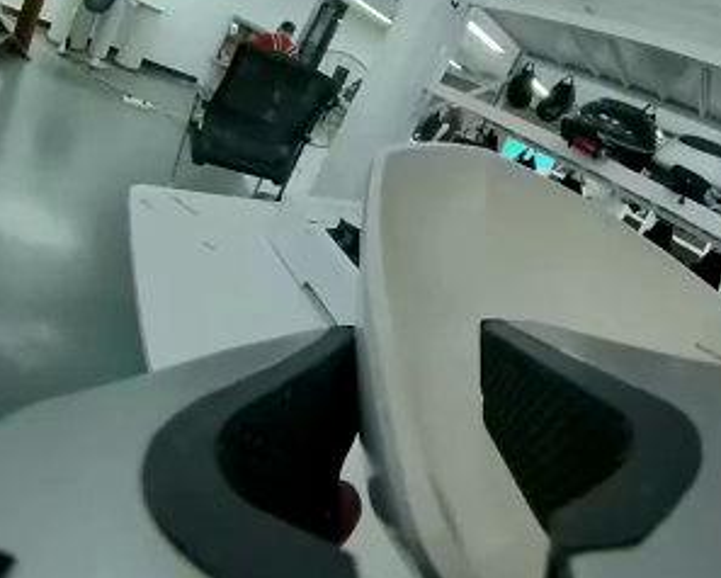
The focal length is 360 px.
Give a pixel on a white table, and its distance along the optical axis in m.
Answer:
(202,263), 0.485 m

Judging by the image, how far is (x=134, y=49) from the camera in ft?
10.564

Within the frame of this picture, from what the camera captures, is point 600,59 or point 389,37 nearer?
point 600,59

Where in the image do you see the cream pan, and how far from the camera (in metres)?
[603, 263], 0.181 metres

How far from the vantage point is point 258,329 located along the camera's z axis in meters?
0.448

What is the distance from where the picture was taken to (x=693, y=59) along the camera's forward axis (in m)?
0.640

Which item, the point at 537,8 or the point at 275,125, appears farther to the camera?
the point at 275,125

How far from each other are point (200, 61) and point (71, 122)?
217.0cm

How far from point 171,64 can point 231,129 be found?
3137 mm

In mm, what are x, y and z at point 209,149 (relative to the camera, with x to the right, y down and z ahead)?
(-698, -588, 1538)

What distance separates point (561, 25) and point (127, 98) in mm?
3468

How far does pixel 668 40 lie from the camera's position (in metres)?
0.665

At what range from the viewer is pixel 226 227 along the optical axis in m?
0.569

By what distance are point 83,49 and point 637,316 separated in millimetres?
4577

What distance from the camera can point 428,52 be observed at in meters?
1.306

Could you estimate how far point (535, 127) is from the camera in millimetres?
1026

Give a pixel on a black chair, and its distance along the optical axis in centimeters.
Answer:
(260,108), 147.8 centimeters

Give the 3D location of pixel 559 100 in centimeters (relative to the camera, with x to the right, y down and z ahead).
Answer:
(100.5, -89.2, 149.2)

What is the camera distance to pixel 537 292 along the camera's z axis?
182 mm

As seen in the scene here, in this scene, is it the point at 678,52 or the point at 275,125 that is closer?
the point at 678,52
